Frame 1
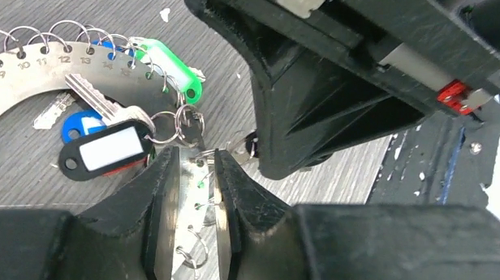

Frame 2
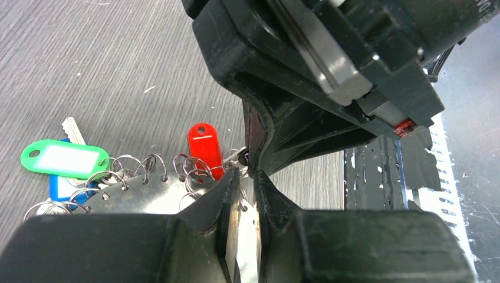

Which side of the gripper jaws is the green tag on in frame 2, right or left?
Left.
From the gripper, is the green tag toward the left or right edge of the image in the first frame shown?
Left.
